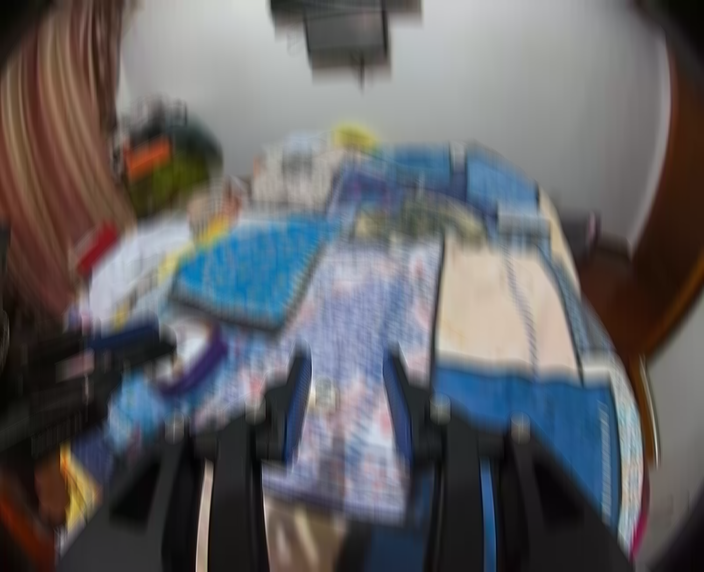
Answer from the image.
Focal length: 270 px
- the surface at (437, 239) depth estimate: 32 cm
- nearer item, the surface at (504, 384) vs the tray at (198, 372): the surface at (504, 384)
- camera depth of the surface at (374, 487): 13 cm
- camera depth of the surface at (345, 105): 120 cm
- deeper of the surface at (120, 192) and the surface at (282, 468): the surface at (120, 192)
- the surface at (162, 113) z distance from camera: 112 cm
